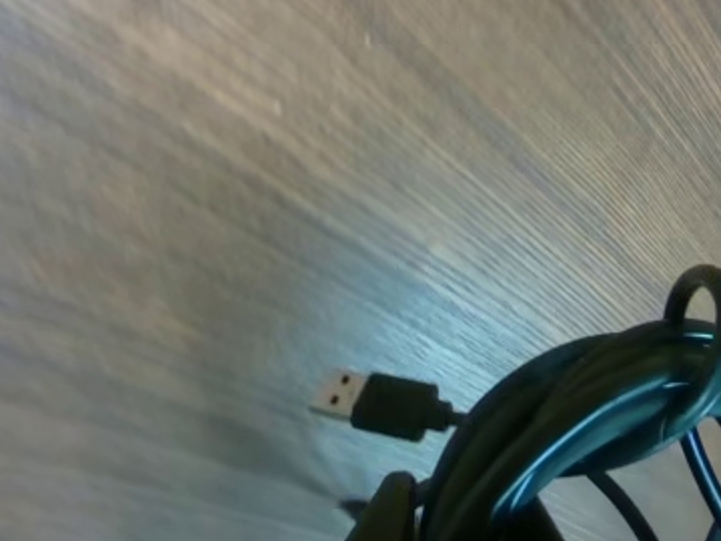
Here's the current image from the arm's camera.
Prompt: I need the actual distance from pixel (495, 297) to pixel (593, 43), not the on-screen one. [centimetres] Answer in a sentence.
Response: From pixel (495, 297) to pixel (593, 43) it is 9.8 cm.

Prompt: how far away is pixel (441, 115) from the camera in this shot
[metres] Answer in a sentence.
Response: Measured from the camera, pixel (441, 115) is 0.205 m away.

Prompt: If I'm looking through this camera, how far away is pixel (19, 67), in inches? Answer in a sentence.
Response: The range from the camera to pixel (19, 67) is 6.1 in.

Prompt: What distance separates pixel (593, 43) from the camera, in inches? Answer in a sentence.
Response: Looking through the camera, pixel (593, 43) is about 8.8 in away.

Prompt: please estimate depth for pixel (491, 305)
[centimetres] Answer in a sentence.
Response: In this image, the depth of pixel (491, 305) is roughly 23.5 cm.

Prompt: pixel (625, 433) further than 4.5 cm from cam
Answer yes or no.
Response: yes

